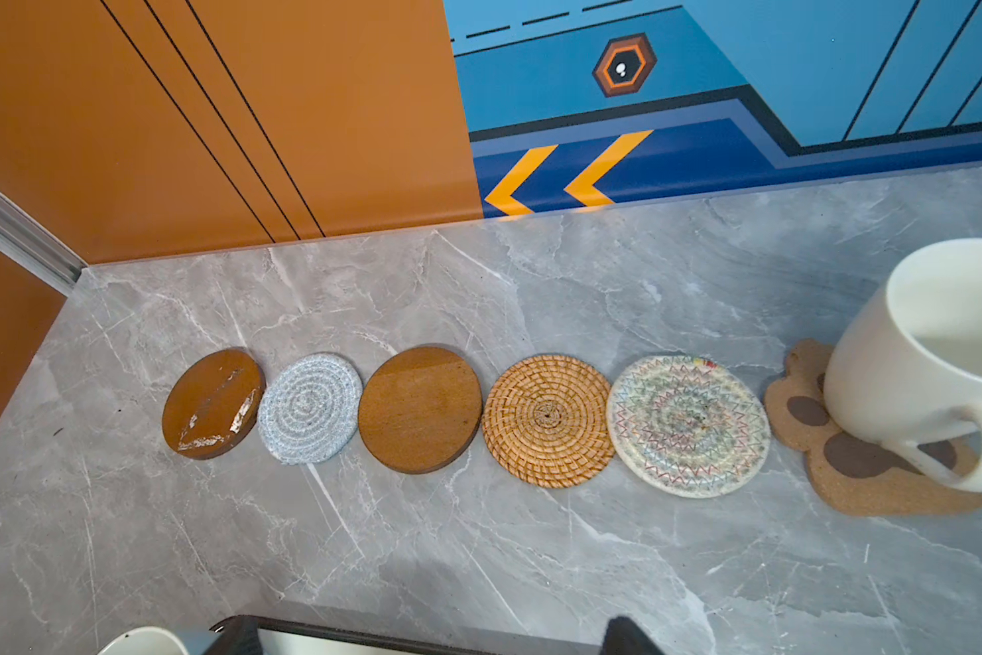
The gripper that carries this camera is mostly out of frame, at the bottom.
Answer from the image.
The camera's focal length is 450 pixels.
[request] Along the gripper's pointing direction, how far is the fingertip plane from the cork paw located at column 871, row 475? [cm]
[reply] 16 cm
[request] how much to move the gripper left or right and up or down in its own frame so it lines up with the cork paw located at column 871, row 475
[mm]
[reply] right 278 mm, then down 88 mm
